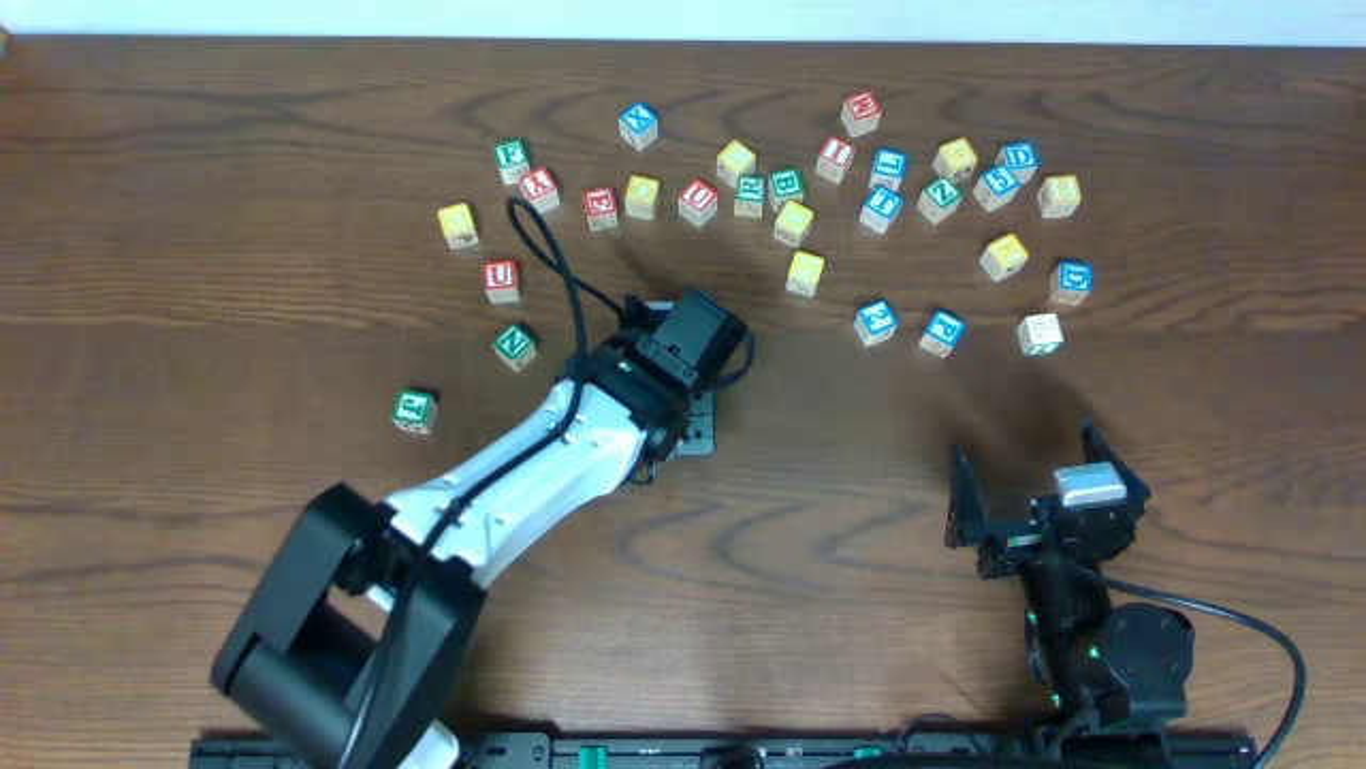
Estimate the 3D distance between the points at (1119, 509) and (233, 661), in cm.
59.5
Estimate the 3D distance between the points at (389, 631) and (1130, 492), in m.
0.53
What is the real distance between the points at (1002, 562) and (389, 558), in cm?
44.6
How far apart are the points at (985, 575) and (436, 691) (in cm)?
44.2
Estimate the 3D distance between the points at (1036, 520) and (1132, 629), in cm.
11.5
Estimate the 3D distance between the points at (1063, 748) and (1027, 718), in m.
0.08
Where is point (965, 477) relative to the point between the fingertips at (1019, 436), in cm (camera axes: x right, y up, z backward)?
-5.0, -2.9, 3.0
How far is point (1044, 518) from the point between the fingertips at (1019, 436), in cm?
8.4
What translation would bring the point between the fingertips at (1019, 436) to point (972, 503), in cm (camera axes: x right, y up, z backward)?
-5.1, -4.6, 4.8
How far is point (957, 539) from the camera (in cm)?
71.3
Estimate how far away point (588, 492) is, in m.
0.58
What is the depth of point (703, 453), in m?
0.80
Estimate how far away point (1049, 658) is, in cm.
68.4
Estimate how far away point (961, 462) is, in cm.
74.2
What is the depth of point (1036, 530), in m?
0.69
